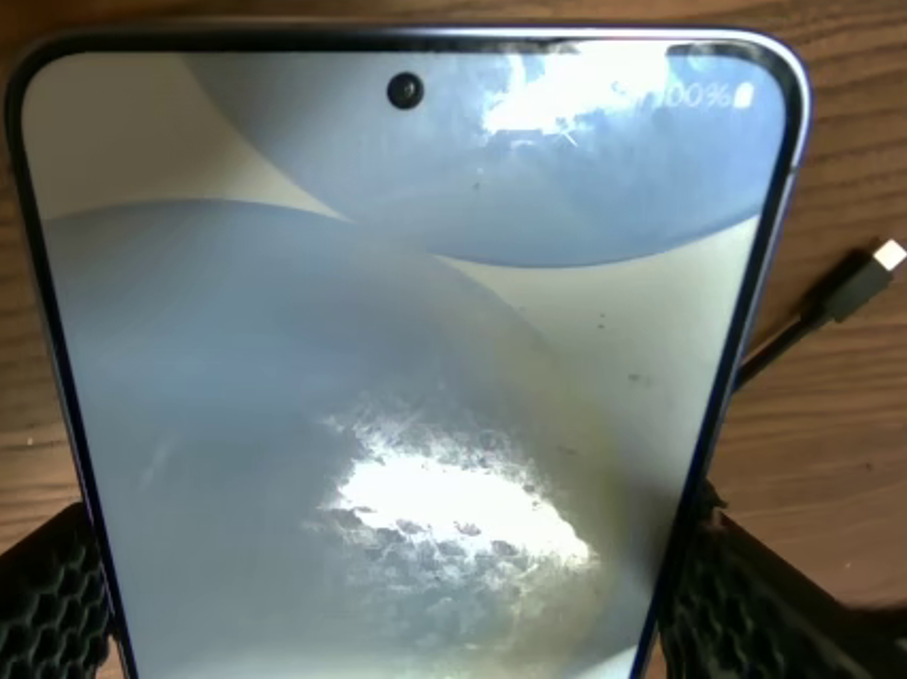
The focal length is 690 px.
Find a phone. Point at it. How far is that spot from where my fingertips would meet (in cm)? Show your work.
Where the fingertips would meet: pixel (352, 542), depth ≈ 9.5 cm
Phone: pixel (401, 341), depth ≈ 7.7 cm
Ahead = object depth - fingertip depth = 7.7 - 9.5 = -1.8 cm
Right of the fingertips ≈ 0.6 cm
Down from the fingertips ≈ -2.9 cm
Distance = √(ahead² + right² + down²) = √((-1.8)² + 0.6² + (-2.9)²) = 3.5 cm
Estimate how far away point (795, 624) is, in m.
0.063
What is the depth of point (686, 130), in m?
0.068
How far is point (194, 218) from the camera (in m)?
0.071
